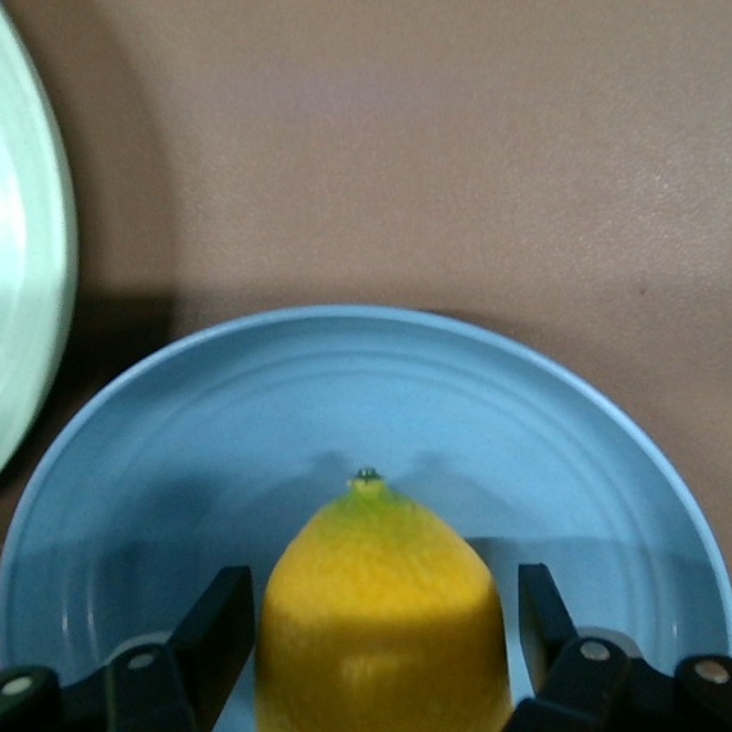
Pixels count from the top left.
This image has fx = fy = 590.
The lemon sits 1.8 in from the gripper's fingertips.
